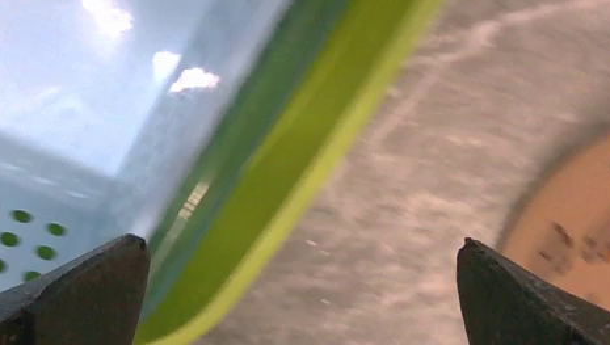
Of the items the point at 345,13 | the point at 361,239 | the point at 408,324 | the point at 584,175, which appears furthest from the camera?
the point at 408,324

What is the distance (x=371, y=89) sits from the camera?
0.20 meters

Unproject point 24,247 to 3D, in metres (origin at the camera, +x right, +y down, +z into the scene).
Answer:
(-0.112, 0.030, 0.229)

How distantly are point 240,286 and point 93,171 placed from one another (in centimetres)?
8.8

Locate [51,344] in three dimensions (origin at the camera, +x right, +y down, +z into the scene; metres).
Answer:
(-0.044, 0.030, 0.099)

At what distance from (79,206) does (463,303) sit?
0.612ft

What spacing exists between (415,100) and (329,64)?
4.36 inches

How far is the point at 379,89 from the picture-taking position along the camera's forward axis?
198 mm

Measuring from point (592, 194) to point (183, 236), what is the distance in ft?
0.68

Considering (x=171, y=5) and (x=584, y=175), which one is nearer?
(x=171, y=5)

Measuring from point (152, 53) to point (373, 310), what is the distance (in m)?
0.21

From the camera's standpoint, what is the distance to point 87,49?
0.23 m

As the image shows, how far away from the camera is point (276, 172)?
21.6cm

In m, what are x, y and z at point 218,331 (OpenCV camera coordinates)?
(-0.053, 0.097, 0.346)

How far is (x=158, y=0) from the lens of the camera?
0.749 ft

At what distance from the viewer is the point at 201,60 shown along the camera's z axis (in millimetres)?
247

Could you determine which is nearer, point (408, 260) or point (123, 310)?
point (123, 310)

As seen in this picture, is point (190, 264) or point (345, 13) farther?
point (190, 264)

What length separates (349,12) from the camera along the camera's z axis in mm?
202

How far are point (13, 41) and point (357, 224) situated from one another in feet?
0.65

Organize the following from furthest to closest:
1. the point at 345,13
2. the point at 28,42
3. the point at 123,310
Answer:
the point at 28,42 → the point at 345,13 → the point at 123,310

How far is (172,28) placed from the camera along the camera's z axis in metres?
0.23

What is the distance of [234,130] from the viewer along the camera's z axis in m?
0.20
